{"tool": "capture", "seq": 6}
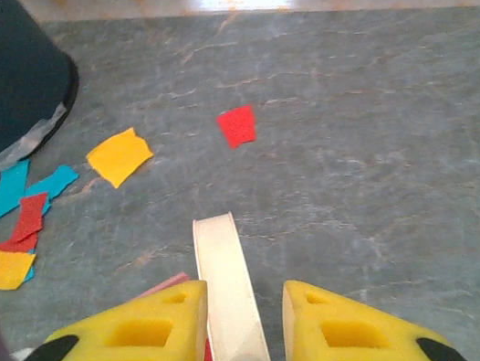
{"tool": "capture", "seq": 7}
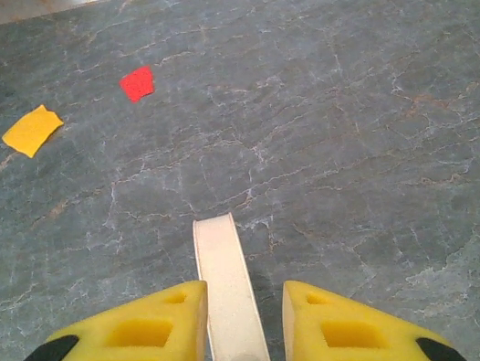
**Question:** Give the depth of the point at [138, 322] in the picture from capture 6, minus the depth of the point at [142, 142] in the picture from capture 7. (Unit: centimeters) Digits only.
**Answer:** -30

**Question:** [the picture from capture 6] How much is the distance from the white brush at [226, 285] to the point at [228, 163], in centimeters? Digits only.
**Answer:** 21

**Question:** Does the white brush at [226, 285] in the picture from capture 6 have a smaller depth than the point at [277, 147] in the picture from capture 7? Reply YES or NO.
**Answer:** YES

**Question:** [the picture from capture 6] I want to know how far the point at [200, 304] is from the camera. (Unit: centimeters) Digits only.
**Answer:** 8

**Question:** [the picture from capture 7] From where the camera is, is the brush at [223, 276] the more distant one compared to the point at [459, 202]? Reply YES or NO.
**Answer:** NO

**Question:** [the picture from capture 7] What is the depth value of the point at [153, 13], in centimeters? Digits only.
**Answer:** 48

